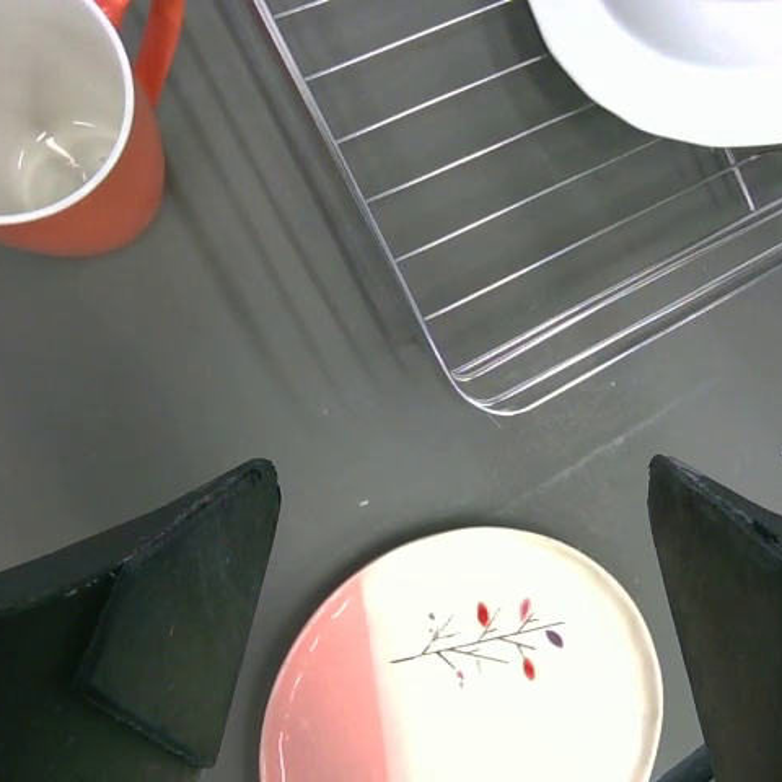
Should the end effector go left or right so it's aligned with the orange handled mug at [25, 123]? Answer in a sentence.
I'd say left.
Which way is the pink-and-cream plate at [465, 668] from the fingertips, left or right, and how far? Tell me briefly.
0.3 cm right, roughly.
Moving forward 3 cm along where it's aimed, does the hand stay short of the pink-and-cream plate at [465, 668]?
No.
